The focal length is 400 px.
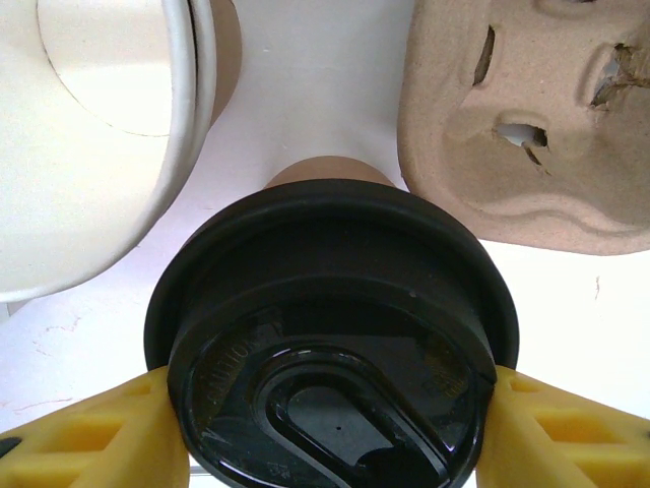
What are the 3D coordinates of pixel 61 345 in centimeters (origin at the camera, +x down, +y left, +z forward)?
(5.4, 14.0, 21.0)

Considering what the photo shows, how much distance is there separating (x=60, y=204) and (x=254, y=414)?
0.221 feet

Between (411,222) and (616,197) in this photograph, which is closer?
(411,222)

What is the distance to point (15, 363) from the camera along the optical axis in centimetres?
21.6

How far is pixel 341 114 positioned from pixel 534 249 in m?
0.107

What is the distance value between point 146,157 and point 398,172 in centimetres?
9.6

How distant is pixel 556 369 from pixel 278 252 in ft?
0.668

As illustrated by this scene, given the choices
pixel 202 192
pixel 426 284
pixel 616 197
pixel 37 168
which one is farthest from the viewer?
pixel 202 192

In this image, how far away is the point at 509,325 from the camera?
3.49 inches

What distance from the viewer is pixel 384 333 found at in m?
0.074

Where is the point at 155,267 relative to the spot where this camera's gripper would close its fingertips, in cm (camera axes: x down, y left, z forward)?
(-2.3, 8.2, 9.5)

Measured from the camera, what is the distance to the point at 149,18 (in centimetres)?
13.2

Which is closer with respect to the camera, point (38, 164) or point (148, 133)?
point (38, 164)

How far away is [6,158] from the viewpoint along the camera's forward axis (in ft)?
0.340

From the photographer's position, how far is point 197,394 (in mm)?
82

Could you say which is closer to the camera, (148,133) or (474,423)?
(474,423)

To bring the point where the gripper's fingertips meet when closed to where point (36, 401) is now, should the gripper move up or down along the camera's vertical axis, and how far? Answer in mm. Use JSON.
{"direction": "down", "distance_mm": 56}

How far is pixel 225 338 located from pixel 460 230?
51mm

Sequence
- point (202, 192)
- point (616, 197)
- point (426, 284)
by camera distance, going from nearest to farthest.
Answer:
point (426, 284), point (616, 197), point (202, 192)

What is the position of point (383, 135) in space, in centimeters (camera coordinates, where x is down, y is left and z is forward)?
(-4.3, -2.3, 16.0)

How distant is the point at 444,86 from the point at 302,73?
0.211ft

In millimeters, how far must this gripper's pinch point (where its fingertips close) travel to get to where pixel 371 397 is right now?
16

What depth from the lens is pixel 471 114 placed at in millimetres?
146

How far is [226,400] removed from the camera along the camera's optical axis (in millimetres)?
82

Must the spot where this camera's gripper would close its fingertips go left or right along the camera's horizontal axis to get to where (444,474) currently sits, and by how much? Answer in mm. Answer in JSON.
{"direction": "right", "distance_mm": 25}

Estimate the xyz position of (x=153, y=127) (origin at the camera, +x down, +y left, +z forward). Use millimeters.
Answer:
(-41, 61, 142)

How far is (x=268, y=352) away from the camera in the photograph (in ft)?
0.249
